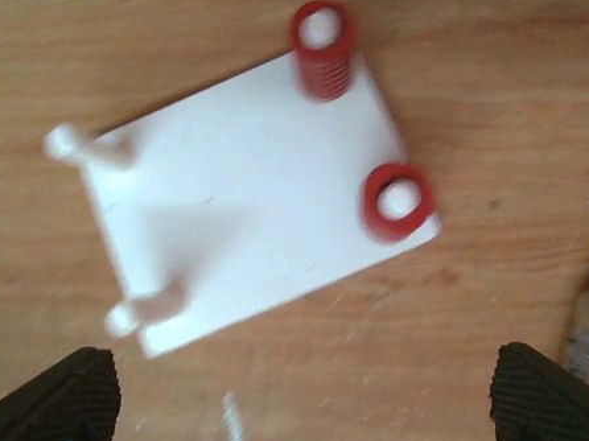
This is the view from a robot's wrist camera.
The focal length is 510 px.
How much is the width of the smaller red spring at <324, 69>?
Answer: 2.6 cm
Can you tell how far the smaller red spring at <324, 69> is from the camera?
Answer: 22.9 cm
